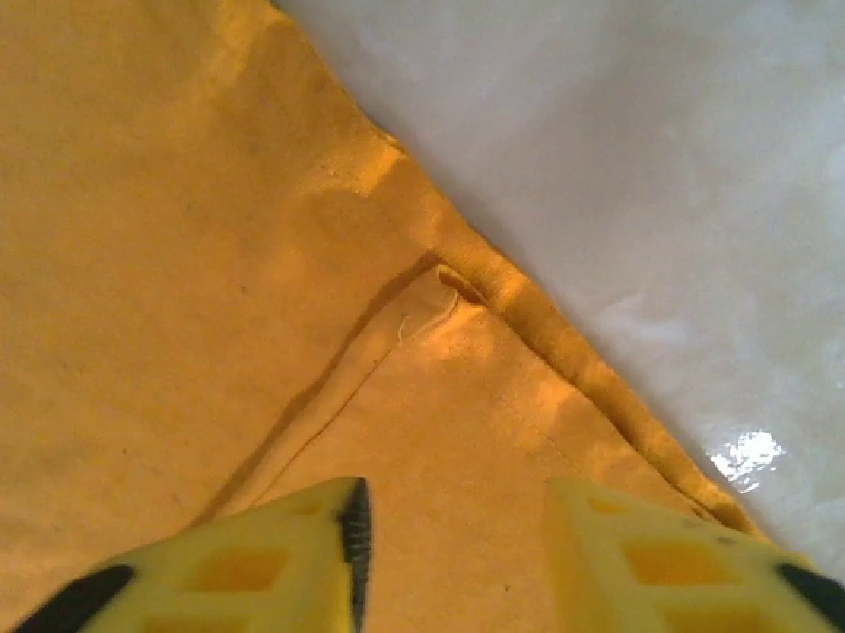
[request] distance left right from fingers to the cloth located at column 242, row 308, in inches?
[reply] 2 left
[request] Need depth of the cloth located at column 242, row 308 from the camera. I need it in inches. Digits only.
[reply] 6
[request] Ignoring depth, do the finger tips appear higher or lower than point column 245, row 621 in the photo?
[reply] higher
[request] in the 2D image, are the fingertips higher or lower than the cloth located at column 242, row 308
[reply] lower
